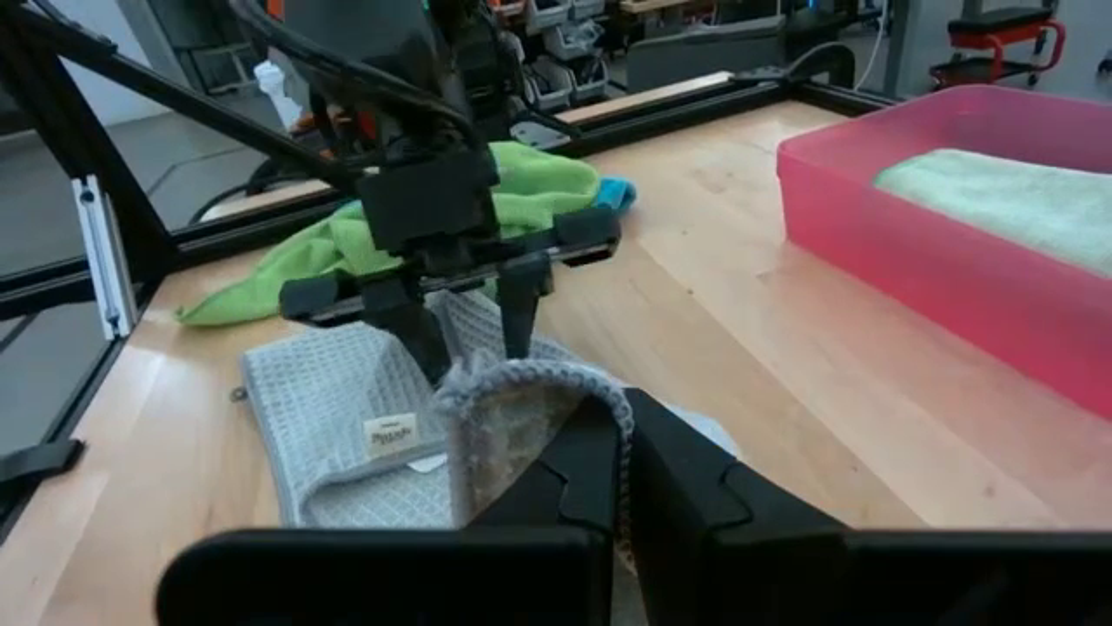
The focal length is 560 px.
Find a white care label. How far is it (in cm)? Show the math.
Position in the image: (391, 435)
Opposite edges: (365, 440), (418, 428)
Apparent size = sqrt((418 - 365)**2 + (440 - 428)**2) = 54 px
Real size ~ 2.8 cm
Depth = focal length * real size / apparent size = 560 * 2.8 / 54 = 29.0 cm
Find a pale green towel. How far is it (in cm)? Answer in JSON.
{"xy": [1039, 206], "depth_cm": 32.3}
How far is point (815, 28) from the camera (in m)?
2.77
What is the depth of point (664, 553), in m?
0.07
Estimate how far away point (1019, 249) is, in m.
0.25
